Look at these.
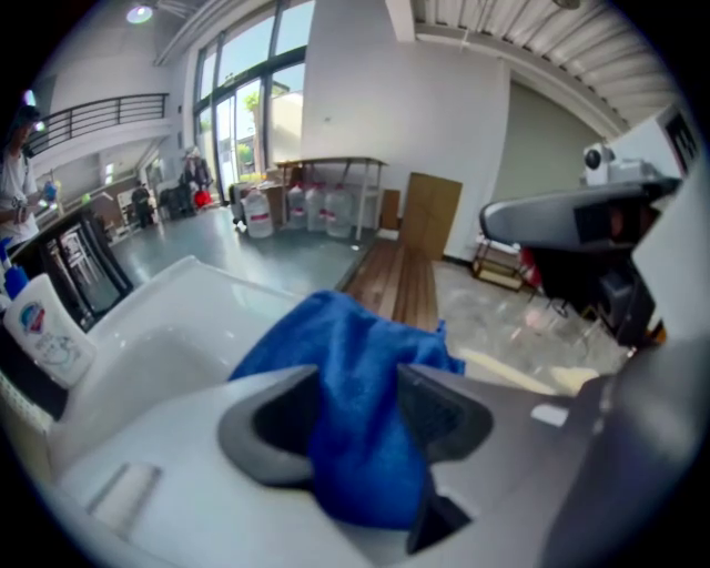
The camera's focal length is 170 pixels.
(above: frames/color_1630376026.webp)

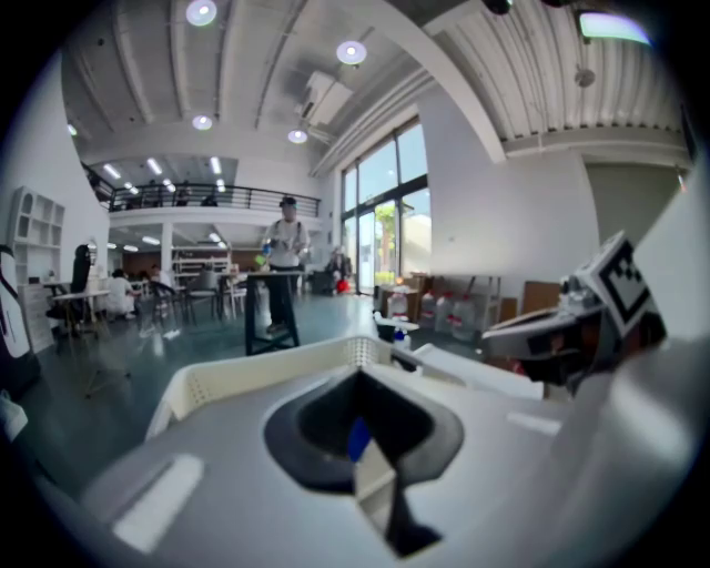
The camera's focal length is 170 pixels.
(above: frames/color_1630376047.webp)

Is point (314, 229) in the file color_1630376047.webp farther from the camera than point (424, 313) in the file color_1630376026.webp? Yes
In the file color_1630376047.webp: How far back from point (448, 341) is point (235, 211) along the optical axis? 8.6 feet
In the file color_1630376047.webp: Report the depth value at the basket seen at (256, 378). 0.8 feet
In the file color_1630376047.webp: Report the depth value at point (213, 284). 6.8 feet
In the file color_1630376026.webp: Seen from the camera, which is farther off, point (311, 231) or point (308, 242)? Point (311, 231)
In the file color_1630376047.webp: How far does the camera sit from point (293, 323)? 4.6 feet
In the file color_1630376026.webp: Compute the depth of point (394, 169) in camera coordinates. 5.4 feet
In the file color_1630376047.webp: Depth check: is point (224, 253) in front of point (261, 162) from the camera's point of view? No
